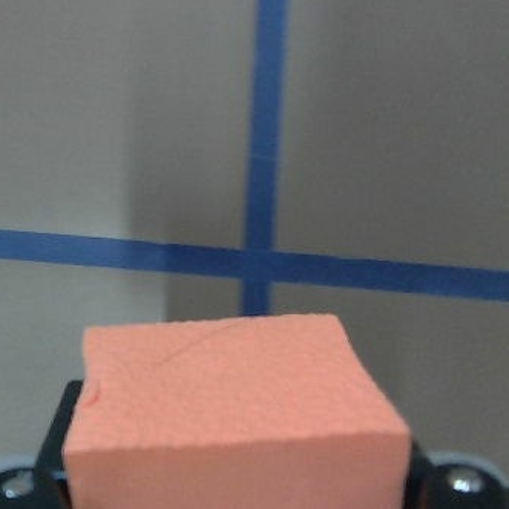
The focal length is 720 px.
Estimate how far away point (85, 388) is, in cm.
13.2
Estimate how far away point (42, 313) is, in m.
0.238
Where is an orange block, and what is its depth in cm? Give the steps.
Pixel: (236, 449)
Endpoints: (66, 463), (407, 463)
Apparent size = 407 - 66 = 341 px
Real size ≈ 5.4 cm
Depth = focal length · real size / apparent size = 720 · 5.4 / 341 = 11.4 cm
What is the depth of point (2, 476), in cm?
11.1
